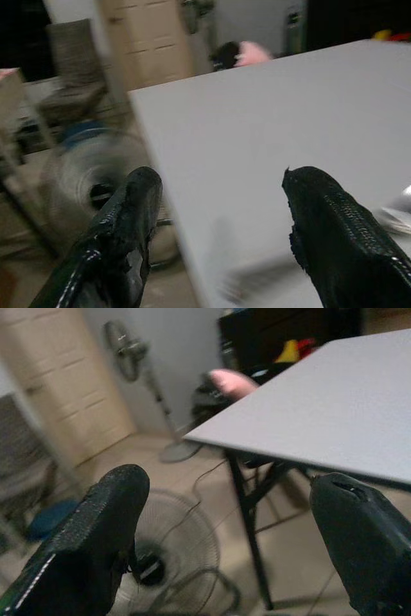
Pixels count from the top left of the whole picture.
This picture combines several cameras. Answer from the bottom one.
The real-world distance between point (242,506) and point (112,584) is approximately 0.609 metres.
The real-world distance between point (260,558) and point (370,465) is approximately 0.507 metres.
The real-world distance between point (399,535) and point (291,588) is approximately 0.909 metres.
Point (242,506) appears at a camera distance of 0.662 metres.
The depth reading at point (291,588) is 0.847 metres.
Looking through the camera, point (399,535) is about 0.061 metres away.
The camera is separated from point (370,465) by 0.311 metres.
